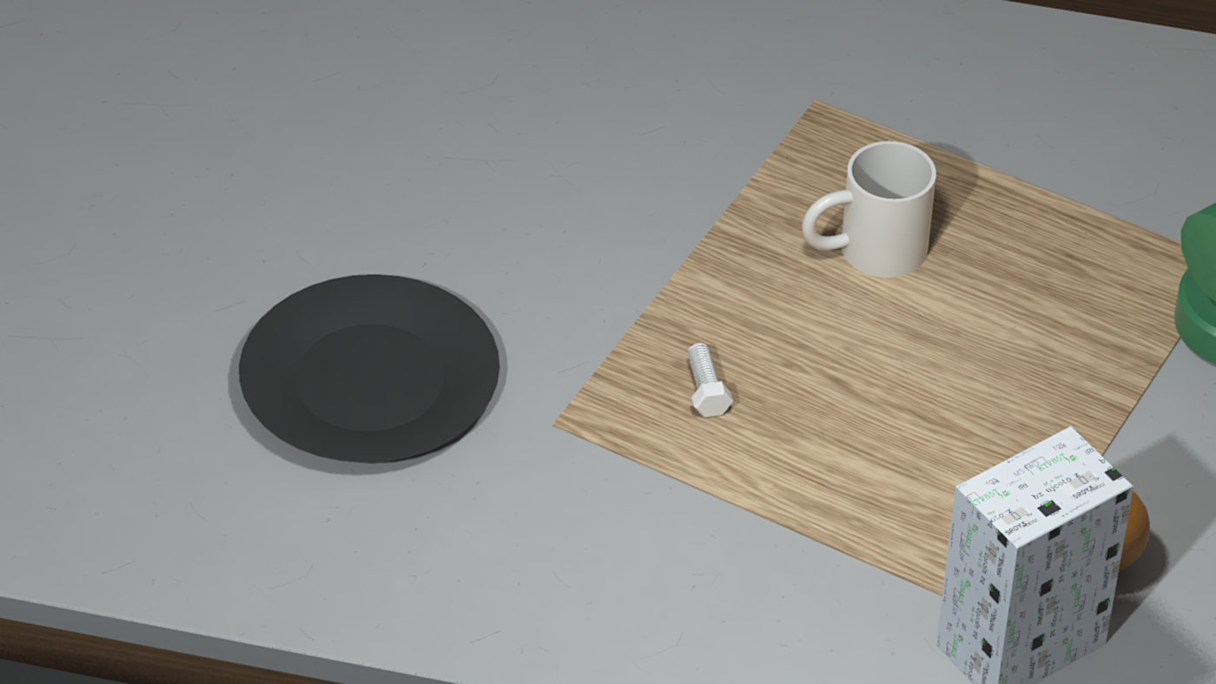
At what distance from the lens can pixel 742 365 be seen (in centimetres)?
270.2

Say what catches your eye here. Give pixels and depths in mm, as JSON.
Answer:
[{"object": "box", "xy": [1033, 562], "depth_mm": 2396}, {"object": "mug", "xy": [881, 210], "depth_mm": 2720}]

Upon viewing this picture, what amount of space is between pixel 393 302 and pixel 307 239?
103 millimetres

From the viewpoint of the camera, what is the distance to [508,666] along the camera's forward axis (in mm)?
2506

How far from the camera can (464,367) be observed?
268.6 cm

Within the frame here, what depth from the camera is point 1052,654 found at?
2491mm

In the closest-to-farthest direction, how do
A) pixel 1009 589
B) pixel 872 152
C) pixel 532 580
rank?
pixel 1009 589 → pixel 532 580 → pixel 872 152

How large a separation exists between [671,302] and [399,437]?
0.804 feet

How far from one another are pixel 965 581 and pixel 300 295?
0.574m

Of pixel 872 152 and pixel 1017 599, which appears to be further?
pixel 872 152

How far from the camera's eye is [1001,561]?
239.7 centimetres

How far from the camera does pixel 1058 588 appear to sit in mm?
2438

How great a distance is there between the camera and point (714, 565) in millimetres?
2571

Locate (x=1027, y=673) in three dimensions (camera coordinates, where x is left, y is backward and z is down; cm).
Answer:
(-28.2, -248.6, 22.3)

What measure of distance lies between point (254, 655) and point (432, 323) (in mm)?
318

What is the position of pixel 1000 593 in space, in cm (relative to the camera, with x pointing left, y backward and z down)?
(-25.6, -241.7, 16.4)

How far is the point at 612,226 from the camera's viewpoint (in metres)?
2.805

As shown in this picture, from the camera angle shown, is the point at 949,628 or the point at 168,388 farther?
the point at 168,388
